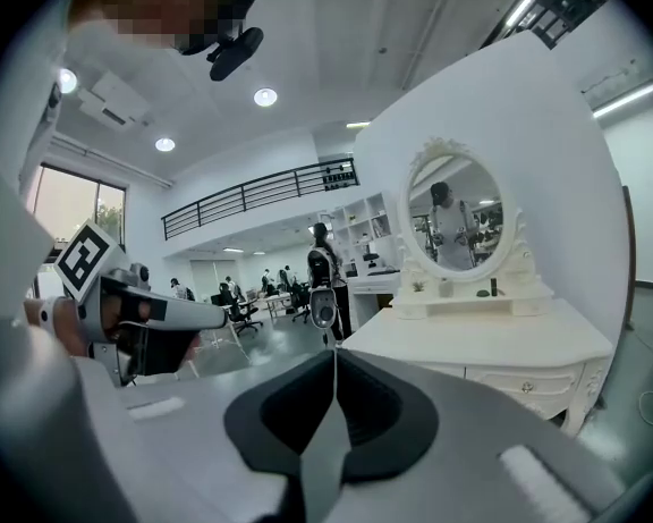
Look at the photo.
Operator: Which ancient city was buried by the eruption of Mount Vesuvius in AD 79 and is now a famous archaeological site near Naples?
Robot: Pompeii was buried by that eruption.
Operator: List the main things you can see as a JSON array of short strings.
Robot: ["white vanity table", "mirror", "people", "office chairs", "desks", "shelves", "balcony railing", "ceiling lights", "window", "black and white square marker"]
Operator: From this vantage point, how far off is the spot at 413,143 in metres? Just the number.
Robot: 1.51
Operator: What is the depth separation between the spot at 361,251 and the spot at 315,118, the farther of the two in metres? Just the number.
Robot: 1.26
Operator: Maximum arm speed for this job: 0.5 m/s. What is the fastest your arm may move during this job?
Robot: 0.5 m/s
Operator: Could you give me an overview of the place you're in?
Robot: I'm in a bright, white-walled indoor space with a high ceiling and a railed balcony above. A carved white vanity stands to the right, and several people and desks are further back. Another hand-held device with a black and white square marker is on the left.
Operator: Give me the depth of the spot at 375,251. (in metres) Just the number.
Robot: 3.61
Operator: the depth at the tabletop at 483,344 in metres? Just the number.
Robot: 0.41
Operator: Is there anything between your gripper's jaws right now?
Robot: No, nothing is held.
